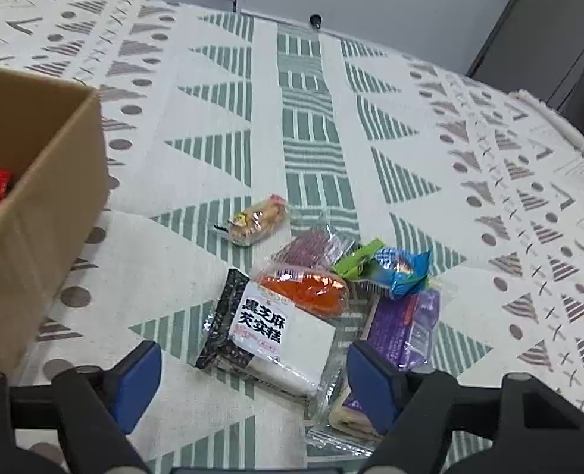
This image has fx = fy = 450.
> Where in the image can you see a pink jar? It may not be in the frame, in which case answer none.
none
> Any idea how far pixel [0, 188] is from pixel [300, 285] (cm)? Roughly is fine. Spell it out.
twenty centimetres
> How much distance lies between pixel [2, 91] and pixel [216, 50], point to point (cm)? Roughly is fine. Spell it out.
twenty-nine centimetres
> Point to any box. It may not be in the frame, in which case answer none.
[36, 227]
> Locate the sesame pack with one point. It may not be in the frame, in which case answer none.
[265, 331]
